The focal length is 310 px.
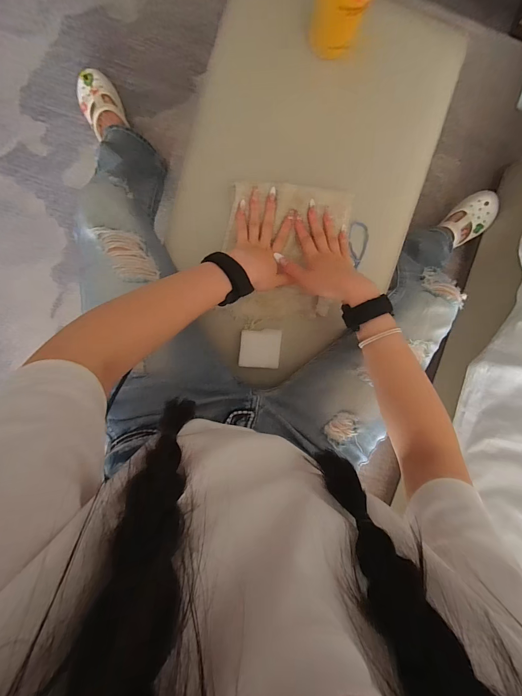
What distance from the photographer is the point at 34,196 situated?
0.854 m

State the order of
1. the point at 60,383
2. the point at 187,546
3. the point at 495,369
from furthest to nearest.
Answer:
the point at 495,369, the point at 60,383, the point at 187,546

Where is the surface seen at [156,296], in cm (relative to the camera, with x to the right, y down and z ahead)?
(-9.6, -4.7, 28.3)

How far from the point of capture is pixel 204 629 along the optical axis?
14.0 centimetres

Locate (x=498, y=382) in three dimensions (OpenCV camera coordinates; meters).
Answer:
(0.481, 0.071, 0.624)

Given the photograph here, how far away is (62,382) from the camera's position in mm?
199

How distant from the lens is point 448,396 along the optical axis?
2.874 feet

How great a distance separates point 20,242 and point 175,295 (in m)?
0.821

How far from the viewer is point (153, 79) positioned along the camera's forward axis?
33.20 inches

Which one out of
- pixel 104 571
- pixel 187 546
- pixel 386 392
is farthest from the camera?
pixel 386 392

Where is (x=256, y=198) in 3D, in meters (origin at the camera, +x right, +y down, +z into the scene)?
(-0.006, -0.221, 0.456)

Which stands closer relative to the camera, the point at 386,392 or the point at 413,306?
the point at 386,392

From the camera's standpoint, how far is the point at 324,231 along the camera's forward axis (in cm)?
46.3

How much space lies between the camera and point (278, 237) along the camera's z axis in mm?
464

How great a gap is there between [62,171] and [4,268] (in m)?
0.311

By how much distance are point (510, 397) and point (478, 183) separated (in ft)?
2.100

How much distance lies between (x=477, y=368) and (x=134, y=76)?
1.145 meters

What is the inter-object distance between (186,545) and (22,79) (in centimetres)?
121.7

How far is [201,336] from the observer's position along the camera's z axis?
45.9cm

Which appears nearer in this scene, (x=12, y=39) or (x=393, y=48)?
(x=393, y=48)

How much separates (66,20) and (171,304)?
1.076 m

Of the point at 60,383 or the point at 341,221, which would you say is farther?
the point at 341,221

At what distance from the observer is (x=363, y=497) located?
0.278 meters
